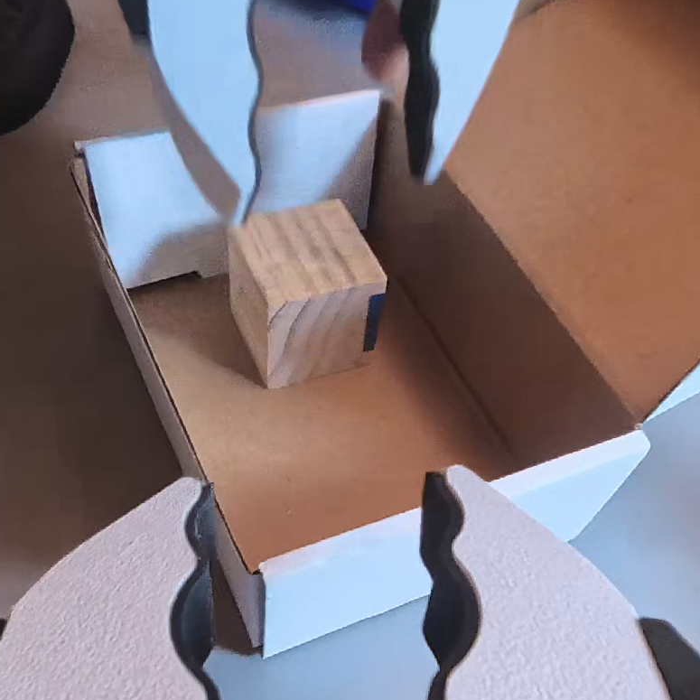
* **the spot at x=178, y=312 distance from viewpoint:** 26.9 cm
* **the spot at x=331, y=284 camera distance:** 23.1 cm
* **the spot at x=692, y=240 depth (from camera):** 21.2 cm
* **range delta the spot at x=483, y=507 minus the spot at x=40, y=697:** 4.1 cm
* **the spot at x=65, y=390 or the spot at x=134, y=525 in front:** the spot at x=134, y=525
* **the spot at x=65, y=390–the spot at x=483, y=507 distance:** 17.4 cm
